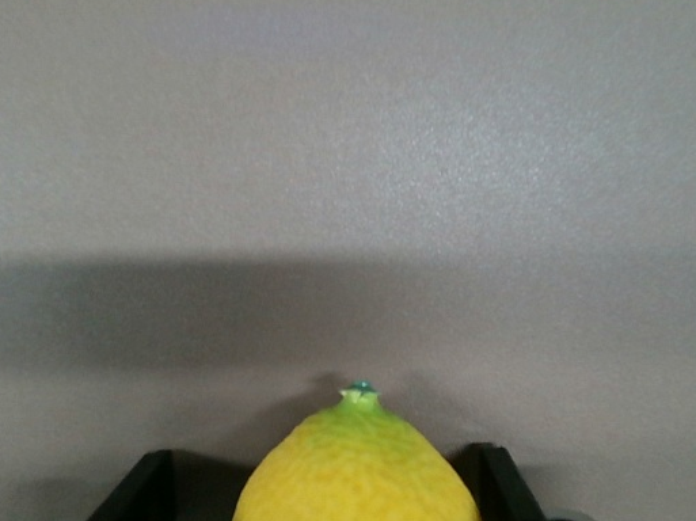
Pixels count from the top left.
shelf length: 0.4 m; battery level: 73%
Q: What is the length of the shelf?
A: The shelf is 0.4 m long.
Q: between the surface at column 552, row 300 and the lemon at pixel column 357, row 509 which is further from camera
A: the surface at column 552, row 300
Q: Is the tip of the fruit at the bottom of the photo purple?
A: No, the tip of the fruit is green.
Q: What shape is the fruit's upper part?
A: Rounded, tapering to a small nub
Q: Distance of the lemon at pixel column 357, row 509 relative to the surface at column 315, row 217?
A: about 0.07 meters
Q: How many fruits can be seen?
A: There is one fruit in view.
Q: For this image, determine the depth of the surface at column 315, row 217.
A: about 0.14 meters
